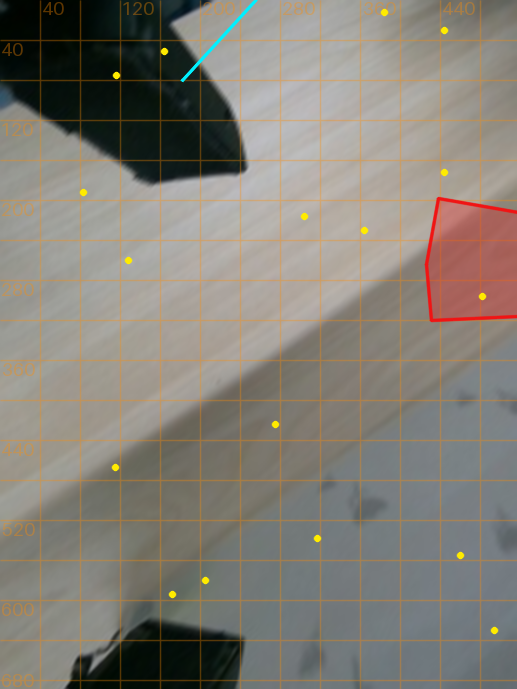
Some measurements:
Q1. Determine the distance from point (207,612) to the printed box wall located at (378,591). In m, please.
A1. They're about 0.095 m apart.

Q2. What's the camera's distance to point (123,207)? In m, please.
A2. That's 0.286 m.

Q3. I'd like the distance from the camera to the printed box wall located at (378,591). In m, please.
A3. Roughly 0.171 m from the viewpoint.

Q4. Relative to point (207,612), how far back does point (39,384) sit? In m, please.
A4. Point (39,384) sits 0.052 m further back.

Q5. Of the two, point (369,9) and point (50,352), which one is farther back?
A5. Point (369,9) is further.

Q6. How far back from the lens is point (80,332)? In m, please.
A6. Approximately 0.279 m.

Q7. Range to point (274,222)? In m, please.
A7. About 0.302 m.

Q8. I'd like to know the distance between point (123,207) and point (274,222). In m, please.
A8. Roughly 0.094 m.

